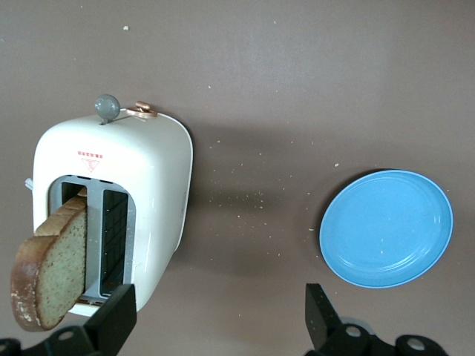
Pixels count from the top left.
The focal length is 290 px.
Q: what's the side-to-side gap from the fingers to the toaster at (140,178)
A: 84 mm left.
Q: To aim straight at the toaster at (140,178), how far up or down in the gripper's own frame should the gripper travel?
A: 55 mm up.
